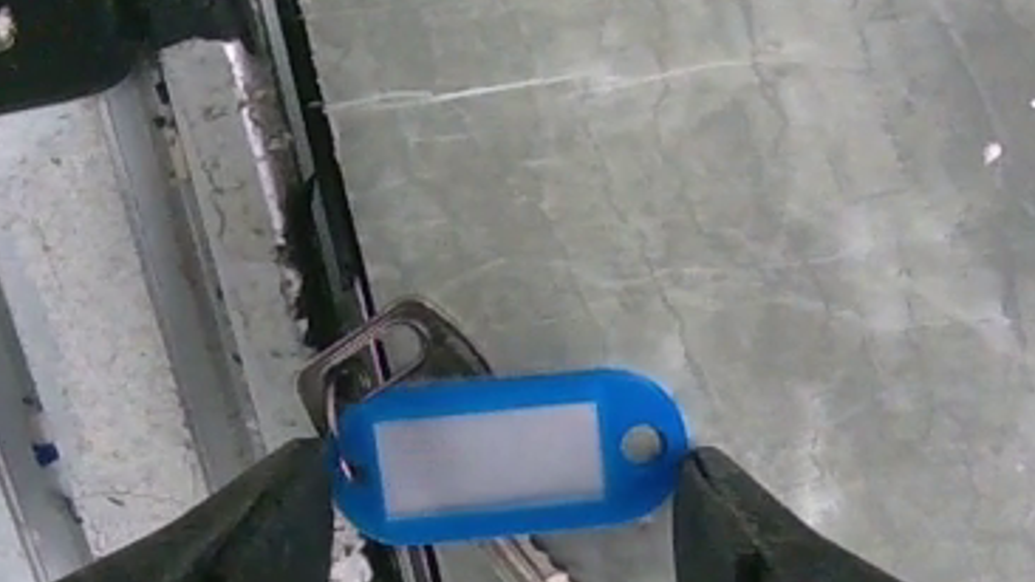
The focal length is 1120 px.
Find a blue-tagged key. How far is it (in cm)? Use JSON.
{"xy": [459, 461], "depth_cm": 14.8}
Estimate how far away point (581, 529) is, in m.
0.157
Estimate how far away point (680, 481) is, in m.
0.134
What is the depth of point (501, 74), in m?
0.138
